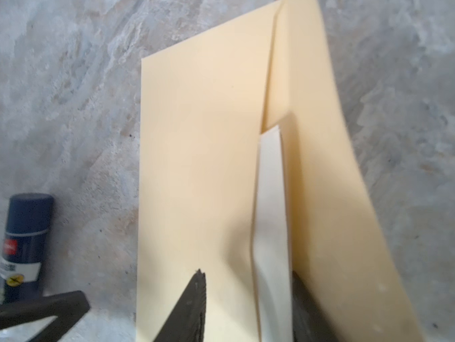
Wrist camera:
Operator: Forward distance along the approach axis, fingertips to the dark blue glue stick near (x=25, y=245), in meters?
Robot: 0.065 meters
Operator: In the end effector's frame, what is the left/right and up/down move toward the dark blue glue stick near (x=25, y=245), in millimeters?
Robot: Left by 164 millimeters, down by 45 millimeters
